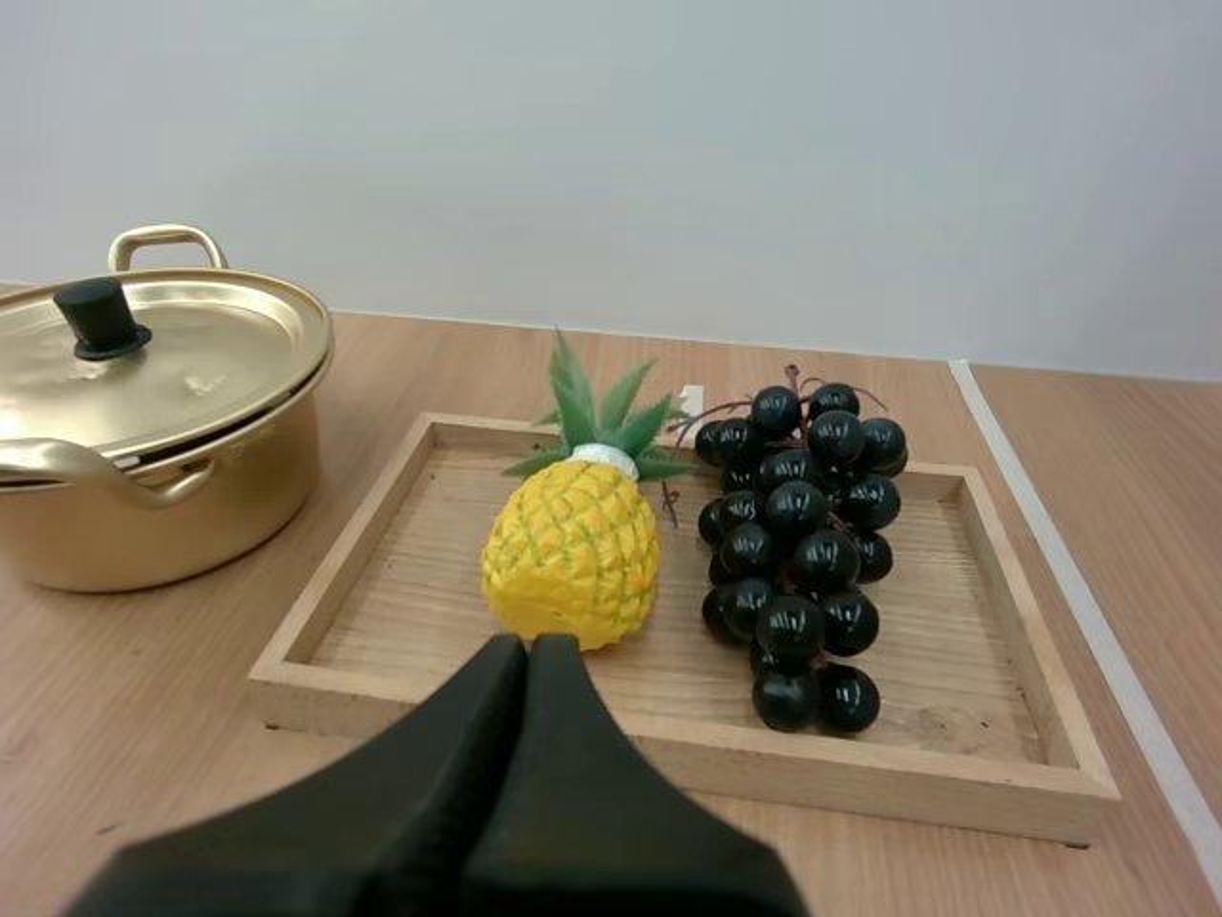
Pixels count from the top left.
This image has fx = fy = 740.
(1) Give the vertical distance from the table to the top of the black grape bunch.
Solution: 6.9 cm
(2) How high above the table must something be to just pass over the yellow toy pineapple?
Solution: 6.8 cm
